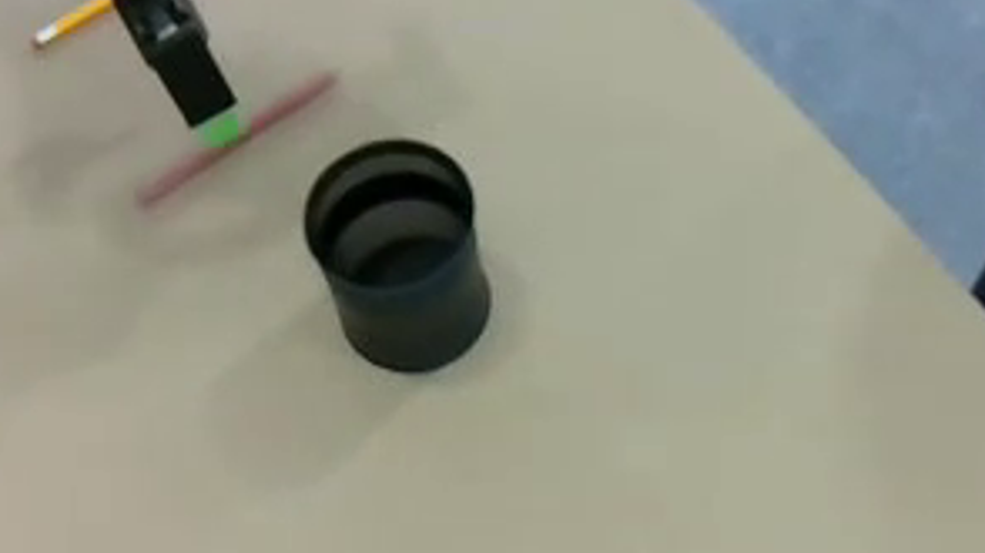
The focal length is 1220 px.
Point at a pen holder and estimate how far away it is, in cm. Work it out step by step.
Pixel: (393, 209)
Endpoints: (377, 142), (415, 370)
Span in pixels = √((415 − 377)² + (370 − 142)²) = 231 px
Real span ≈ 11.9 cm
Distance from the camera = focal length × real span / span in pixels = 1220 × 11.9 / 231 = 62.8 cm
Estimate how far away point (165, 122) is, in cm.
70.9
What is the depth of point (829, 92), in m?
1.84
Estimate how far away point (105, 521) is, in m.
0.61
